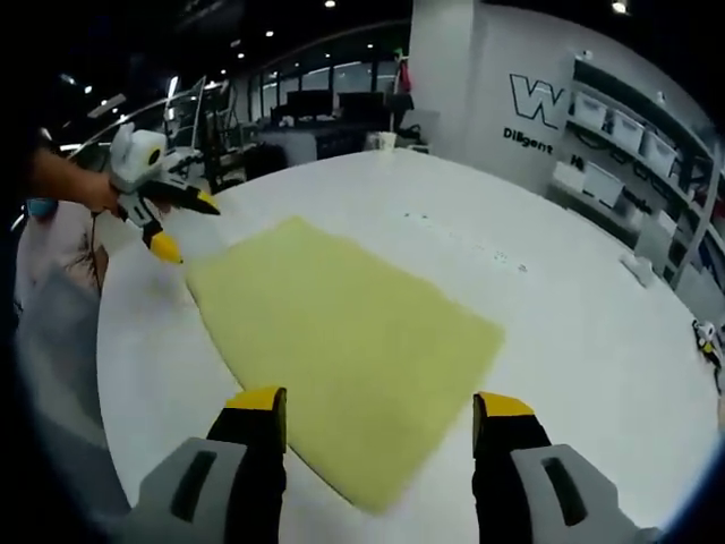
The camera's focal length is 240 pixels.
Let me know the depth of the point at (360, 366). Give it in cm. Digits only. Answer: 20.1
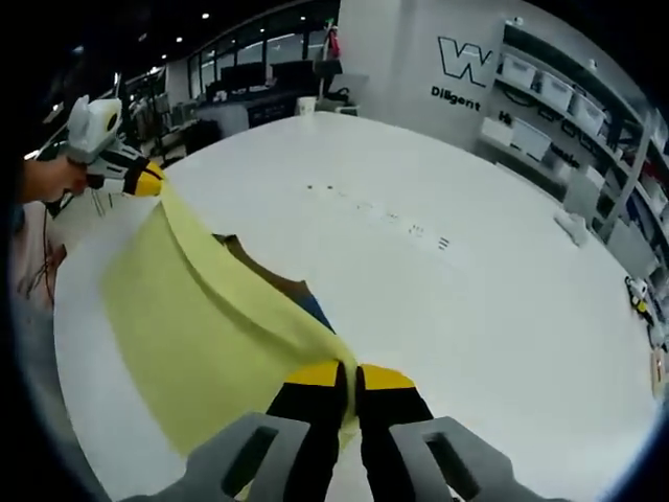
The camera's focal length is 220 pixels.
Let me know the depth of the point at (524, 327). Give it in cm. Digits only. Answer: 20.0
